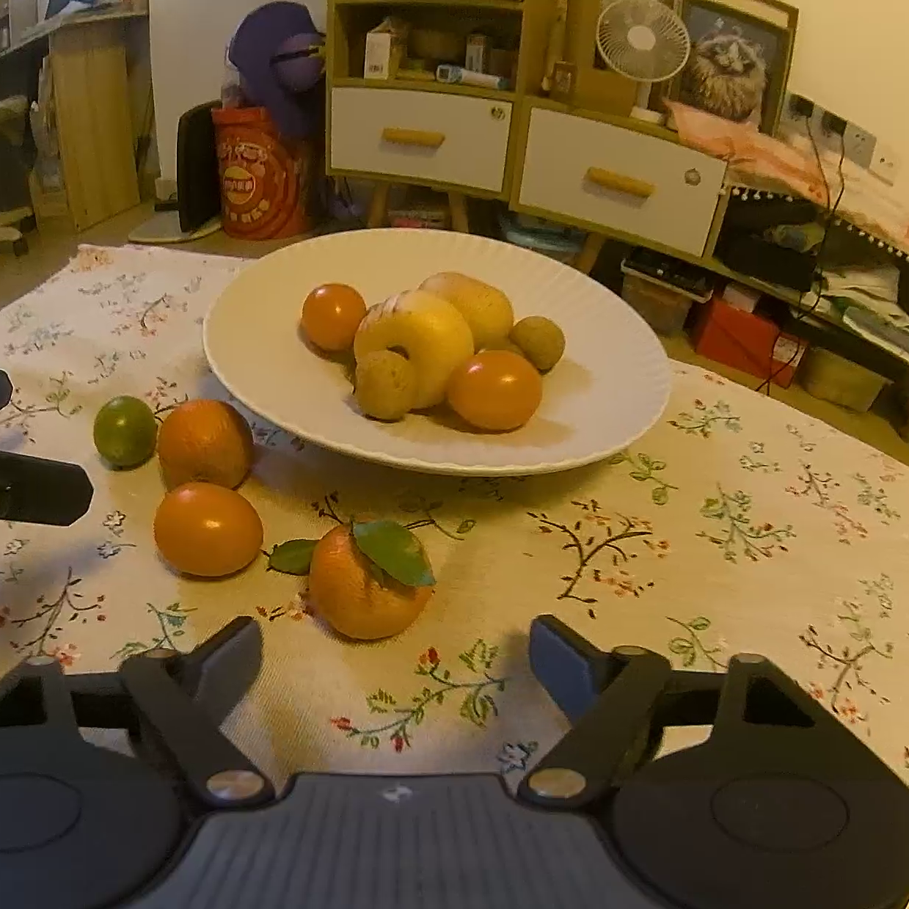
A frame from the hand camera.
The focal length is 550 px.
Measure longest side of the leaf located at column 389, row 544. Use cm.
2.8 cm

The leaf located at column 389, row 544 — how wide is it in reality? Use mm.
14 mm

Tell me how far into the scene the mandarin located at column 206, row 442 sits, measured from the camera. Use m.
0.190 m

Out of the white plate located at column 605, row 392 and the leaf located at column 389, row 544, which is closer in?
the leaf

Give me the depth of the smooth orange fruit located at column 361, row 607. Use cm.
15.7 cm

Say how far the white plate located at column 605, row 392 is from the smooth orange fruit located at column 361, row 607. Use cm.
14.7 cm

